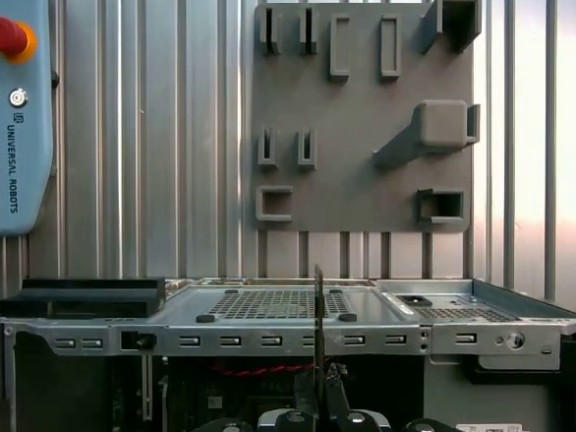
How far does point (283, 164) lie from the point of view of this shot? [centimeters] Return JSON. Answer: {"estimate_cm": 37}
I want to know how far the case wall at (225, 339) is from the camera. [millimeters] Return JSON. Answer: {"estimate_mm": 207}
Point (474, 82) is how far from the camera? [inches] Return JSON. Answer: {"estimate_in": 15}
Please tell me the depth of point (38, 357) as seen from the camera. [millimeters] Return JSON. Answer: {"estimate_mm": 249}
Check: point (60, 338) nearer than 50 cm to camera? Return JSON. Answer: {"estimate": true}
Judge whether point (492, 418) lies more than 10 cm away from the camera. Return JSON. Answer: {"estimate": true}
